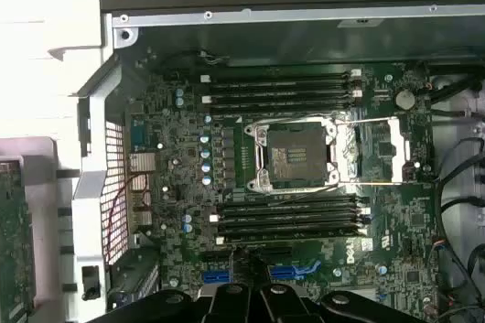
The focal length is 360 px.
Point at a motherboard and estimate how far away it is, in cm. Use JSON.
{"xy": [301, 164], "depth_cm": 36.1}
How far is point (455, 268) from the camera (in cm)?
36.9
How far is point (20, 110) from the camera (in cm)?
37.6
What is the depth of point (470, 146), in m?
0.375
